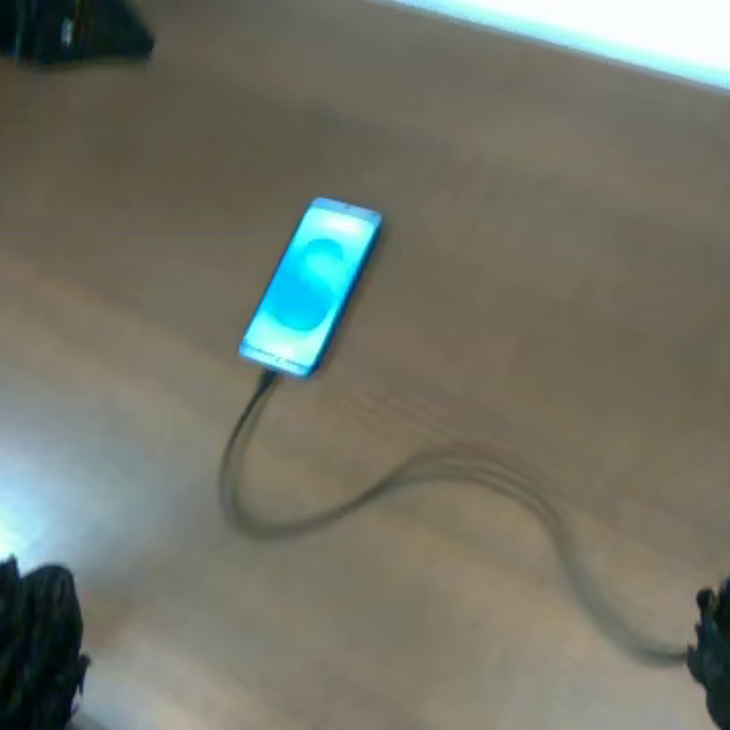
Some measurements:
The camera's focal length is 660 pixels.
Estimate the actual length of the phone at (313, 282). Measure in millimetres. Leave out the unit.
168
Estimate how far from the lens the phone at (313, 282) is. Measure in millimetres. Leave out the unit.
596
